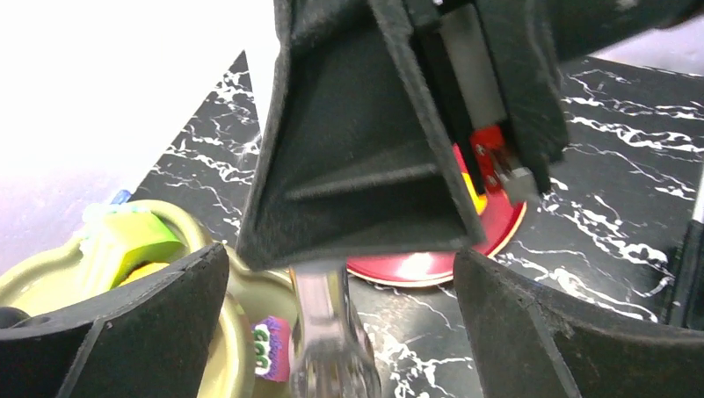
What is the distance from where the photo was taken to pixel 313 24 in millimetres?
75

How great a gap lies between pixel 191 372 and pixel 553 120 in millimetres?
117

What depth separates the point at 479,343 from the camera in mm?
121

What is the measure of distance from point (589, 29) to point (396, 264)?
40.6cm

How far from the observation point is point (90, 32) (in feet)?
1.617

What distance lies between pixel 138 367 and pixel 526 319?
0.091 m

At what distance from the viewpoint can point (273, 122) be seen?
90mm

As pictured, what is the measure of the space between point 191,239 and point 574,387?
8.84 inches

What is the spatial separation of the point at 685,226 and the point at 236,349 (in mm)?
502

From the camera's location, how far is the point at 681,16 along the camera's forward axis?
0.272 ft

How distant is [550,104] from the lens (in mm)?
75

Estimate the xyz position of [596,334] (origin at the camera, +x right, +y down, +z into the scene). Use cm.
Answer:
(4.3, 2.4, 6.6)

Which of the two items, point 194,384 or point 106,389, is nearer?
point 106,389

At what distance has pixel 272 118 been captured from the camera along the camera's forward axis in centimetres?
9.0

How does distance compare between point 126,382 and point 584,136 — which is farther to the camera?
point 584,136

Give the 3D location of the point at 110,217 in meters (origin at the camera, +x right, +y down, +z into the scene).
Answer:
(-0.142, 0.011, 0.219)

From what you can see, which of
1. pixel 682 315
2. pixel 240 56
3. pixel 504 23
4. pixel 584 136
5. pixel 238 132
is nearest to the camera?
pixel 504 23

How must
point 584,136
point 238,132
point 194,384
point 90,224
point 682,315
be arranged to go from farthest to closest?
1. point 238,132
2. point 584,136
3. point 682,315
4. point 90,224
5. point 194,384

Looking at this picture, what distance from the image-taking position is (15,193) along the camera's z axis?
0.483m

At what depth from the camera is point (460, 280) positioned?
5.54 inches

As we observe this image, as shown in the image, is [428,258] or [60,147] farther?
[60,147]

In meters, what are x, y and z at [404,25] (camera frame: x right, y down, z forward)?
(0.010, -0.033, 0.072)
